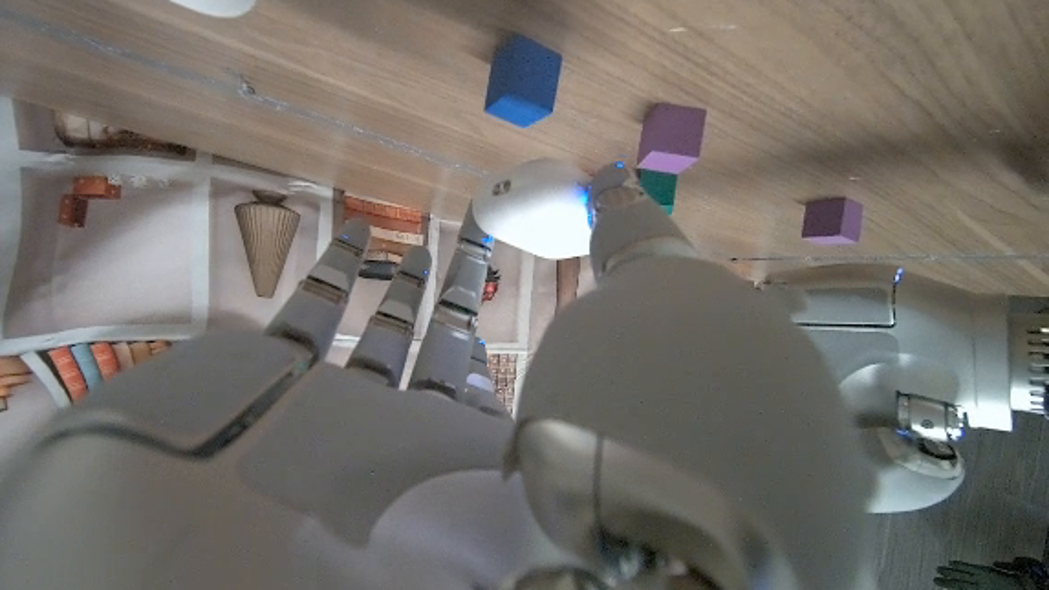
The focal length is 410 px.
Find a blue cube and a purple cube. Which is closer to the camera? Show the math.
Blue cube: pixel (526, 63), depth ≈ 18.7 cm
Purple cube: pixel (672, 127), depth ≈ 21.8 cm
Depths: 18.7 < 21.8
Answer: blue cube
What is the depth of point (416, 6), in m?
0.179
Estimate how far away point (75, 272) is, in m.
0.471
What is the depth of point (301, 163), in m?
0.485
